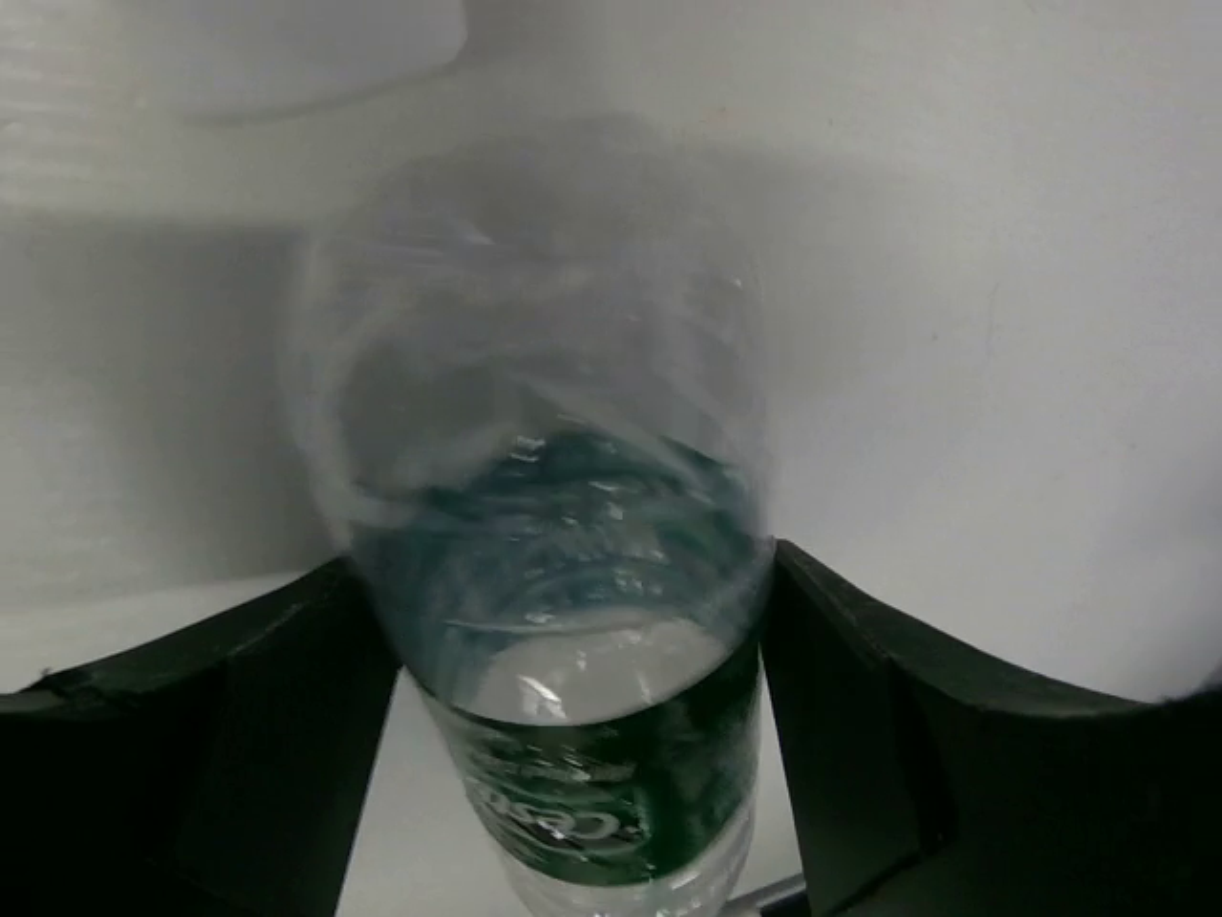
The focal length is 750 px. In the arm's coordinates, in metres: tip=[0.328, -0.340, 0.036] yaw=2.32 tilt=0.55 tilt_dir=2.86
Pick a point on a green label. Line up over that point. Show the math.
Green label: at (617, 801)
Spot straight below the gripper: (580, 549)
Gap right in the picture: about -0.015 m (measured in the arm's xy plane; from this camera angle, the point appears right of the landing spot)
Gap up in the picture: about -0.012 m
Picture right, in the arm's axes = (cos(yaw), sin(yaw)) = (cos(2.32), sin(2.32)) = (-0.681, 0.732)
Picture up, in the arm's axes = (-sin(yaw), cos(yaw)) = (-0.732, -0.681)
Move = gap right * picture right + gap up * picture up = -0.015 * (-0.681, 0.732) + (-0.012) * (-0.732, -0.681) = (0.019, -0.003) m
New position = tip + move = (0.328, -0.340) + (0.019, -0.003) = (0.347, -0.343) m
Distance to move = sqrt(0.019^2 + (-0.003)^2) = 0.019 m
Lined up before the move (within 0.02 m)? 0.019 < 0.02, so yes
